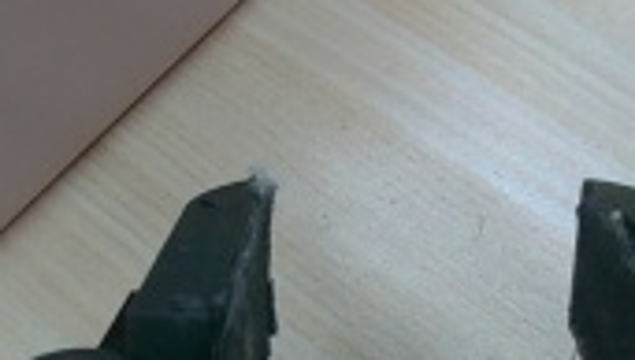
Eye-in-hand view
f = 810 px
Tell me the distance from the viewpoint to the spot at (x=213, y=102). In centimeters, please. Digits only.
17.0

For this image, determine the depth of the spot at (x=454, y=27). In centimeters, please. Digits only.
17.4

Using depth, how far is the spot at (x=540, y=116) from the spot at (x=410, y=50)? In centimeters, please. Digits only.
3.1

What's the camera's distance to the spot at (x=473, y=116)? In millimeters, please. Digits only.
164

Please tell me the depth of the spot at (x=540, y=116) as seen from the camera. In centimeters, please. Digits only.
16.3

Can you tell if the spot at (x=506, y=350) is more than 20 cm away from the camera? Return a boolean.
False

